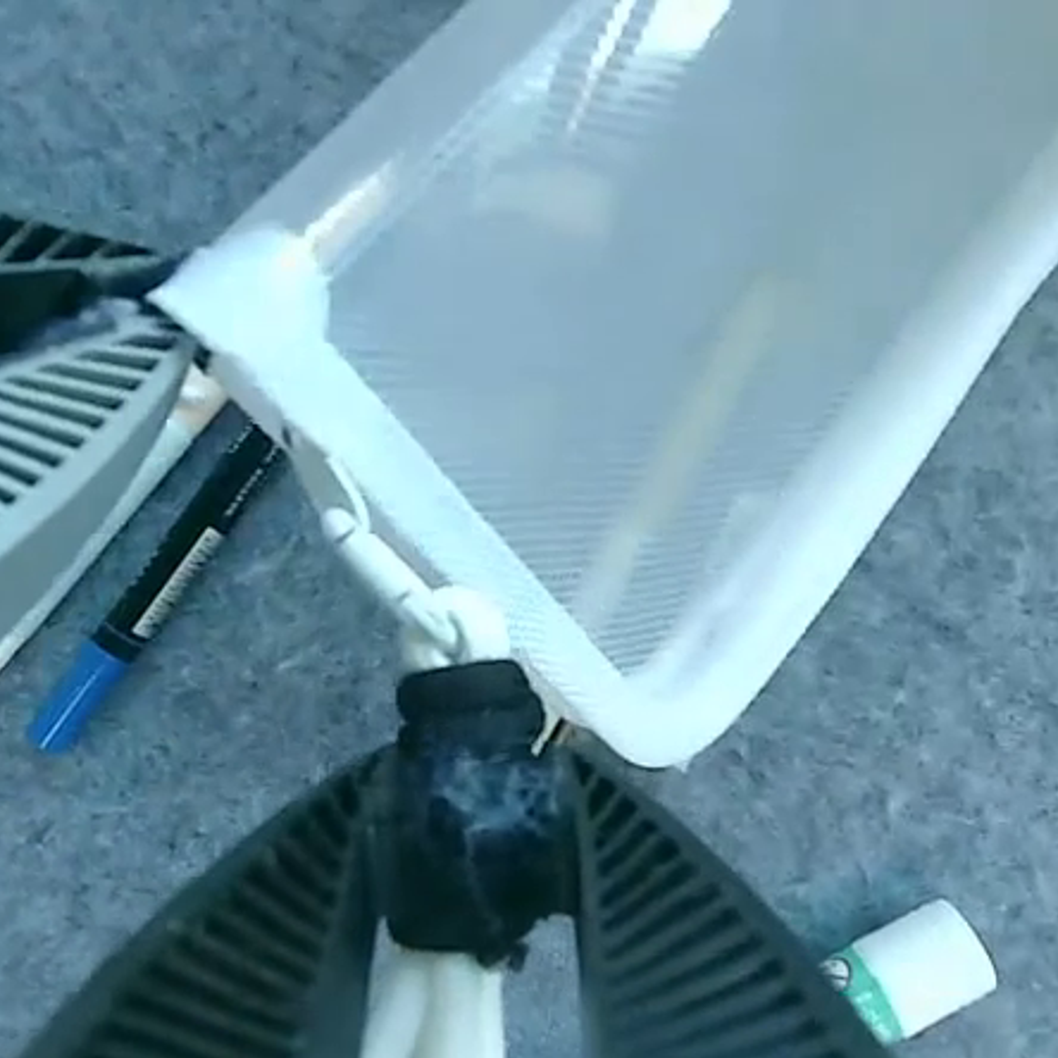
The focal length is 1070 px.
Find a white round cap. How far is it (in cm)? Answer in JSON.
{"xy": [930, 963], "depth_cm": 21.4}
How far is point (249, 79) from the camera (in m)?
0.258
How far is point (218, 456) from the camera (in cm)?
24.4
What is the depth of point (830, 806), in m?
0.234
